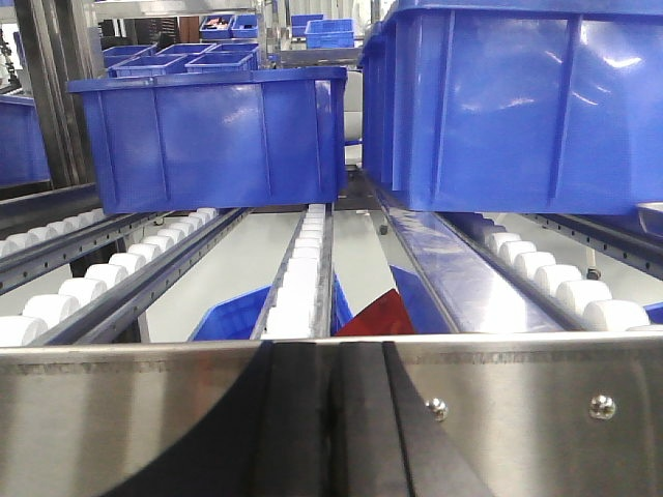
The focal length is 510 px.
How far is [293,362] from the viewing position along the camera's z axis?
94 millimetres

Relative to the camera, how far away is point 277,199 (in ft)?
2.203

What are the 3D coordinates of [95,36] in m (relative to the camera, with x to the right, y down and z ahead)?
(-0.383, -0.324, 0.884)

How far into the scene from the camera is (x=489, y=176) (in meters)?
0.442

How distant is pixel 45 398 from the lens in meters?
0.160

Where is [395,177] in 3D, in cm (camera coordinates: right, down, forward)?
(7.5, -4.8, 50.5)

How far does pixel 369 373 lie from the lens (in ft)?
0.300

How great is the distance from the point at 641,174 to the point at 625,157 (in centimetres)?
2.1

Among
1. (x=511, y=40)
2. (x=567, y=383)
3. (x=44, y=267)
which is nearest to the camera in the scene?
(x=567, y=383)

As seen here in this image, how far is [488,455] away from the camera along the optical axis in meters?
0.152

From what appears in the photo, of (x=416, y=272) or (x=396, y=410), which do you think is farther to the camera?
(x=416, y=272)

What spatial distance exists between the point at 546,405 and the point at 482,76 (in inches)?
12.69

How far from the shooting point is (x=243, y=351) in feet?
0.505

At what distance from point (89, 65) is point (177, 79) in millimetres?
336

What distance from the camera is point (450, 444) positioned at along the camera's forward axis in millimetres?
74

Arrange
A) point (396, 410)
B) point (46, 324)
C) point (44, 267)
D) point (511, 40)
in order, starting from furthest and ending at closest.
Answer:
point (44, 267) → point (511, 40) → point (46, 324) → point (396, 410)

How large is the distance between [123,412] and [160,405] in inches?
0.44

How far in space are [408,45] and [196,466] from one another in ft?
1.352

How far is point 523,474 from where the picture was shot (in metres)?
0.150

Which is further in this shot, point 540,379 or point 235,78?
point 235,78

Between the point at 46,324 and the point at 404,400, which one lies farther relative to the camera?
the point at 46,324

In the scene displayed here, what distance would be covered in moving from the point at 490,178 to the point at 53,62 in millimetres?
734

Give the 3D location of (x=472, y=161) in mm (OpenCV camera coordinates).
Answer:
(131, -55, 438)
